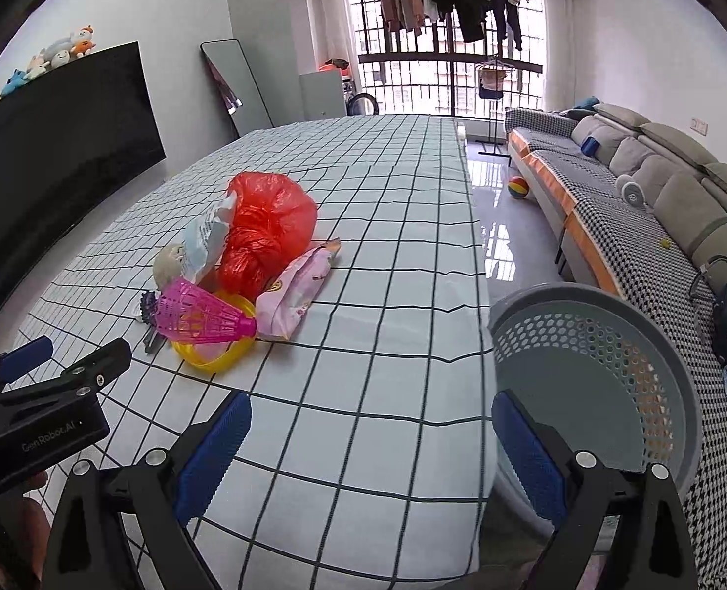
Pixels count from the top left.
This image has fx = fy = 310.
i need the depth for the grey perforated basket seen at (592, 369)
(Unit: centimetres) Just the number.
29.0

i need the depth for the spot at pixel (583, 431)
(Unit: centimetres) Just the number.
29.8

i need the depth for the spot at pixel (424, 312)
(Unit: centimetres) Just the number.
22.7

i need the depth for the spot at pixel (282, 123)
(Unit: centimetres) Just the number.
213.5

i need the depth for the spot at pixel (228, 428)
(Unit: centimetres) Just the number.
8.8

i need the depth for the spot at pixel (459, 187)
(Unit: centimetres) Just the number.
40.2

